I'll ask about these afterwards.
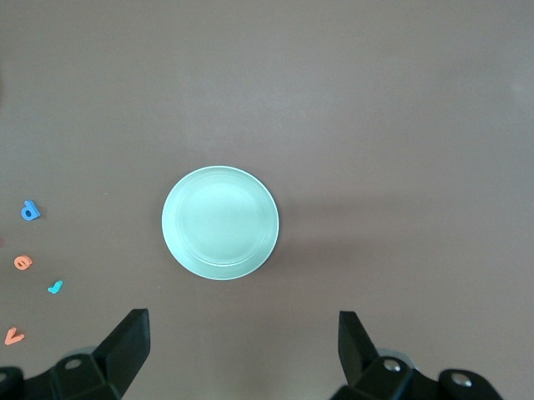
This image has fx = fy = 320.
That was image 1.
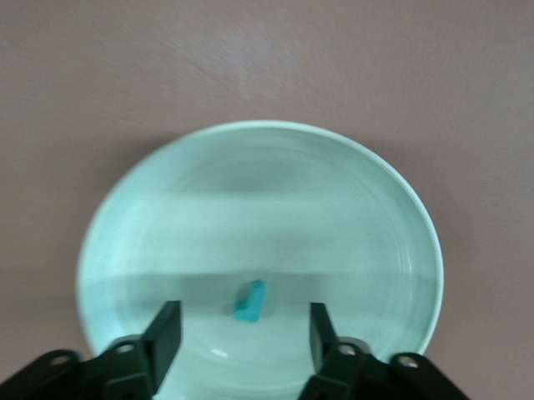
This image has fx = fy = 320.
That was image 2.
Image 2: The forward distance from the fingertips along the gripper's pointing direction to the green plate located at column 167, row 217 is 25 millimetres.
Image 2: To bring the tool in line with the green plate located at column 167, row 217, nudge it left.
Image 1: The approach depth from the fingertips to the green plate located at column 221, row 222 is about 403 millimetres.
